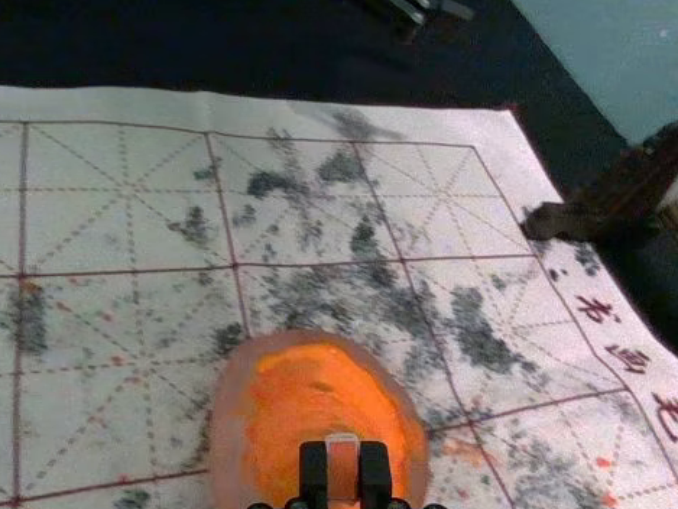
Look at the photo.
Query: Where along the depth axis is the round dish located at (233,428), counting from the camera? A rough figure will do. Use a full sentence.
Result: The round dish located at (233,428) sits 221 mm from the camera.
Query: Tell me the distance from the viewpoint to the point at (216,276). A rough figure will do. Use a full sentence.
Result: The point at (216,276) lies at roughly 281 mm from the camera.
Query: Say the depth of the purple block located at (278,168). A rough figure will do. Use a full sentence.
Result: I don't see a purple block.
